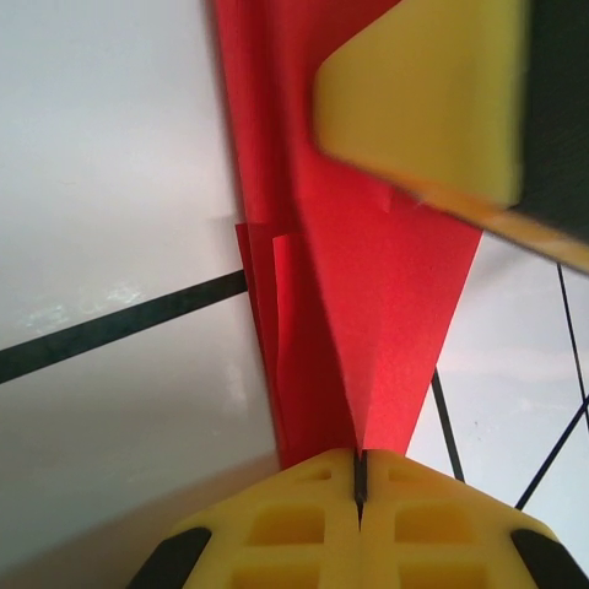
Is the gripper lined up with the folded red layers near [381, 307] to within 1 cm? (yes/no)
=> No
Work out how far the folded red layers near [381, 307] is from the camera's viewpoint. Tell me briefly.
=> 10.9 cm.
